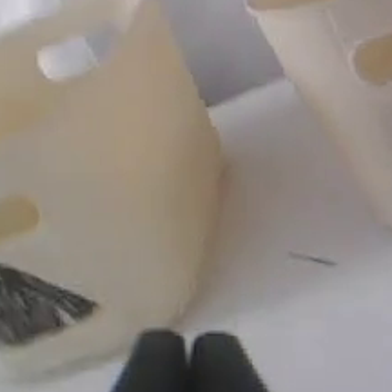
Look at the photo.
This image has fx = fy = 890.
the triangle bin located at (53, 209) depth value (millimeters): 512
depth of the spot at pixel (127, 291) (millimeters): 555
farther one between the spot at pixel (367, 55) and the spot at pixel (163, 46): spot at pixel (163, 46)
